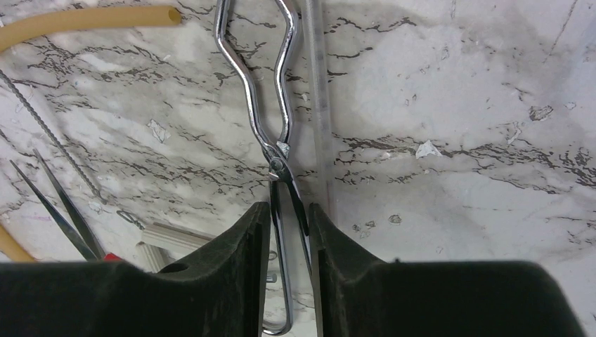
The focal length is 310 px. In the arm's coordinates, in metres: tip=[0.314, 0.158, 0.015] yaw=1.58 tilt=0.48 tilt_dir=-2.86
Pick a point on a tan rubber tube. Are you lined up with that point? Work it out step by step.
Tan rubber tube: at (145, 15)
Going straight down, the gripper lands at: (289, 206)
Gap right in the image ≈ -0.056 m
Gap up in the image ≈ 0.087 m
Image right, in the arm's axes = (cos(yaw), sin(yaw)) = (cos(1.58), sin(1.58)) = (-0.009, 1.000)
Image up, in the arm's axes = (-sin(yaw), cos(yaw)) = (-1.000, -0.009)
Move = gap right × image right + gap up × image up = -0.056 × (-0.009, 1.000) + 0.087 × (-1.000, -0.009) = (-0.086, -0.057) m
Target = tip + move = (0.314, 0.158) + (-0.086, -0.057) = (0.228, 0.101) m
Distance to move = √((-0.086)² + (-0.057)²) = 0.103 m
Lined up (within 0.02 m)? 0.103 ≥ 0.02, so no
